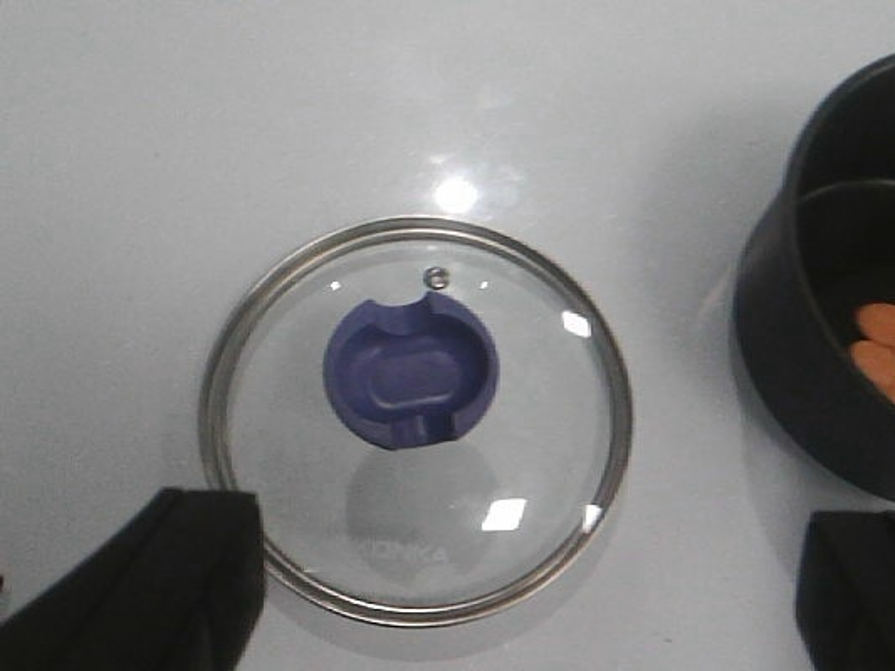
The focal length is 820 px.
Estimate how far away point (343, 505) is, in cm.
33.0
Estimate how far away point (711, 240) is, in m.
0.380
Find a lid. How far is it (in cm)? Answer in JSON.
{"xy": [415, 393], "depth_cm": 29.7}
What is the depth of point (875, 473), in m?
0.314
